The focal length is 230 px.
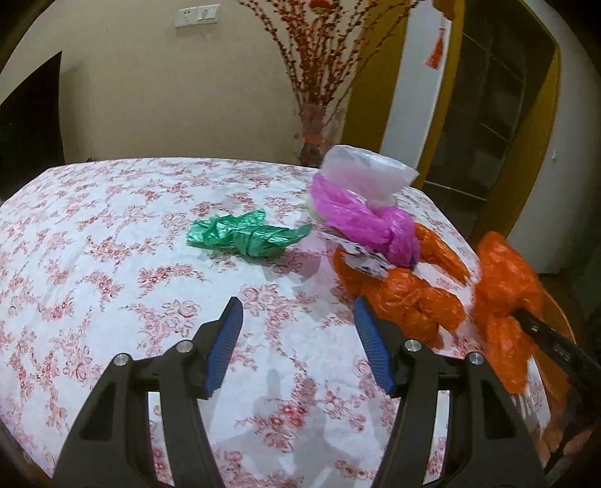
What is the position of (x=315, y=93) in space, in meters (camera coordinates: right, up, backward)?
(0.037, 0.332, -0.424)

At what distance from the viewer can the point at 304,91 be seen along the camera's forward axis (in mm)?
423

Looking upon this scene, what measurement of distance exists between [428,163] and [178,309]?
1.04m

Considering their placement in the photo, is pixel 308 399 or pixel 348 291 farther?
pixel 348 291

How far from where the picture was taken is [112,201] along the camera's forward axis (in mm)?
282

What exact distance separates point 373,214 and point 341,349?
0.13 metres

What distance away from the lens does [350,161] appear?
0.792ft

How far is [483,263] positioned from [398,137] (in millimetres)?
801

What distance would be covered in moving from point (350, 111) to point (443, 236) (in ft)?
1.99

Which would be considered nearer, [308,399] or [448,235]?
[308,399]

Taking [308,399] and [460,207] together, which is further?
[460,207]

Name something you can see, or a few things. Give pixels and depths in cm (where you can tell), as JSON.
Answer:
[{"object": "green bag", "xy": [243, 234], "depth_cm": 22.7}, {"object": "white bag", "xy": [364, 173], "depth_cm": 24.2}, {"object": "pink bag", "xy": [360, 221], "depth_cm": 21.0}, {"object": "floral tablecloth", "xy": [94, 243]}]

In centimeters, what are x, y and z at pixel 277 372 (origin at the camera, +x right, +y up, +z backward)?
(-1.6, -9.3, -15.0)

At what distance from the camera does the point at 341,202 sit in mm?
239

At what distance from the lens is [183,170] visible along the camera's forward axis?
39.7cm

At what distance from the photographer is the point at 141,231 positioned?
24.1cm

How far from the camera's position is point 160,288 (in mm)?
186

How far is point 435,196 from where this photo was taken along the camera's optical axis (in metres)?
1.31
